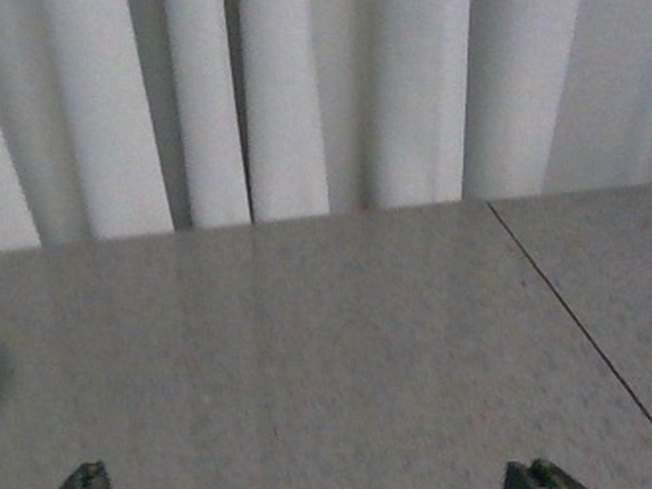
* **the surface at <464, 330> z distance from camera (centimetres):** 52
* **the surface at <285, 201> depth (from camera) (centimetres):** 63
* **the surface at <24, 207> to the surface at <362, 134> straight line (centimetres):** 28
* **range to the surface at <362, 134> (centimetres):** 64
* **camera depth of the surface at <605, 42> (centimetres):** 62
